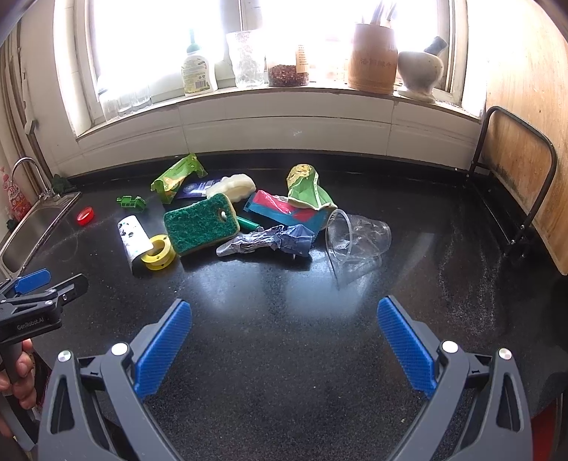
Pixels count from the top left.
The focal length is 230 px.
- At what distance from the camera does point (439, 301) appear?
- 0.232 metres.
- closer one? point (292, 50) / point (307, 359)
- Point (307, 359).
- Which is the far one, point (335, 396) or point (418, 235)?
- Point (418, 235).
- Where along the depth axis is point (340, 208), counting from the camera?
- 0.372 metres.
- What's the camera depth reading for point (373, 340)?
- 0.211 metres.
- Roughly how far is point (307, 359) from point (373, 340) in the actual scene?
- 0.074 metres.
- I need the actual distance from point (292, 50) to point (418, 235), not the on-screen one.
- 0.413 metres.
